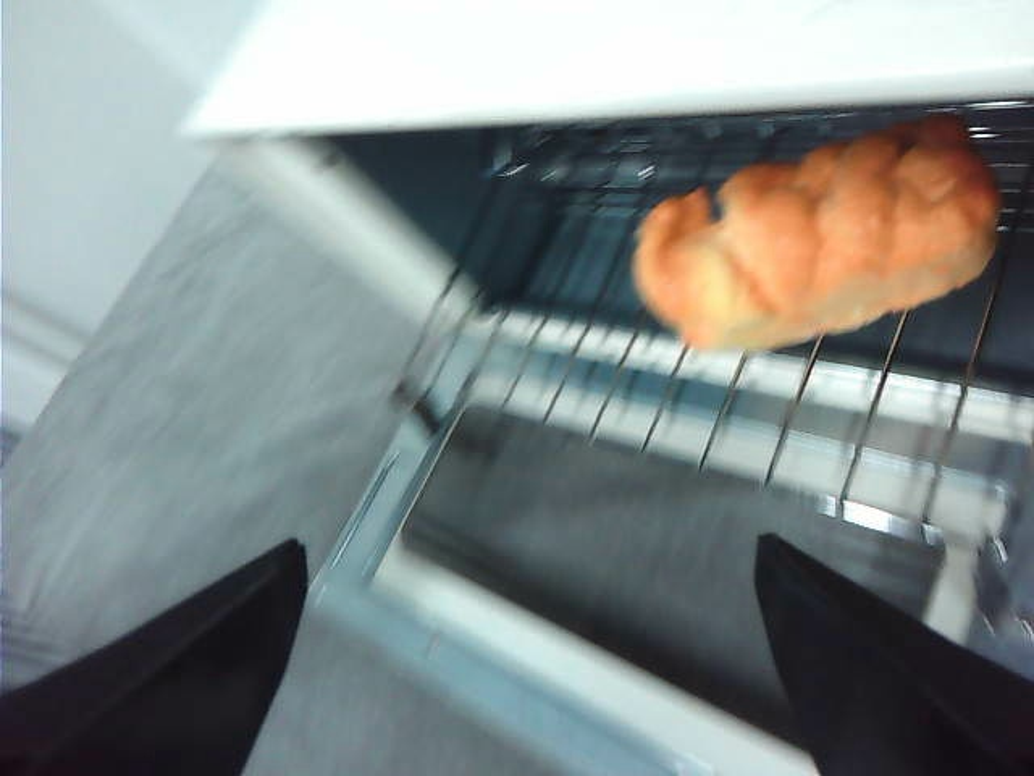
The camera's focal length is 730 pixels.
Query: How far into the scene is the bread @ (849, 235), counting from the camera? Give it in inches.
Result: 8.1
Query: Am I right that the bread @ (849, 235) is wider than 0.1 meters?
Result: Nope
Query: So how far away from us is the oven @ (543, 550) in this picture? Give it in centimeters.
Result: 35.5
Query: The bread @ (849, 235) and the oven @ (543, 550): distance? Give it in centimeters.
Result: 21.0
